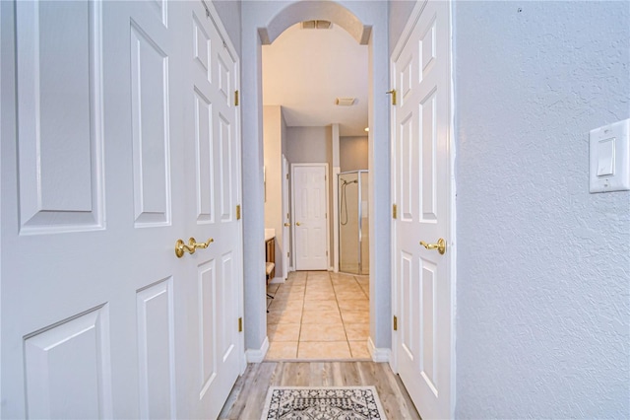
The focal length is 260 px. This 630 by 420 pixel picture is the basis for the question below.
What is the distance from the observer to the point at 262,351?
6.11ft

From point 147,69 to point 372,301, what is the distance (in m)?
1.78

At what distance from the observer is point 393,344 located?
1.72 m

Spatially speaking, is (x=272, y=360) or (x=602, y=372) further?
(x=272, y=360)

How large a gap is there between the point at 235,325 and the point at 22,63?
1511mm

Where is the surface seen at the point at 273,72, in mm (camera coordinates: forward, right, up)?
(3117, -495, 1624)

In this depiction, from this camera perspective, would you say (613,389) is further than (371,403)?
No

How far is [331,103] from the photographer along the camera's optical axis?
3953 millimetres

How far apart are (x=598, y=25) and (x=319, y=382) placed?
1.87 meters

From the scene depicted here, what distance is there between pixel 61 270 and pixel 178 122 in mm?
603

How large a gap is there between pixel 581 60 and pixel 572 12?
11 cm

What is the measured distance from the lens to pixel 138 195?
73cm

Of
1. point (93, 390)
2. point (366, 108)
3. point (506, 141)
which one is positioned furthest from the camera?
point (366, 108)

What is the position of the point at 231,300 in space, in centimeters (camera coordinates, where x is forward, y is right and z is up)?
(157, -50, -54)

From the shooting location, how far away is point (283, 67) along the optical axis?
3025 mm

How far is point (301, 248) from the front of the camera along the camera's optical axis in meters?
4.99

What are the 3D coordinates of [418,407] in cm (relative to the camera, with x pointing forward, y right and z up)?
(132, 52, -99)

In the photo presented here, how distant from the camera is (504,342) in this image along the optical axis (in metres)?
0.75

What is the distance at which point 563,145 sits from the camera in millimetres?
564

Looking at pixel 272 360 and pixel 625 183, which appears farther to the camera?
pixel 272 360

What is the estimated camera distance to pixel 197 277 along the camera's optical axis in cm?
110

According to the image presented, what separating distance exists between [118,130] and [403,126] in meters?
1.41

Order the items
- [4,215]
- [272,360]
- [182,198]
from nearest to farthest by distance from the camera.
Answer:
[4,215], [182,198], [272,360]
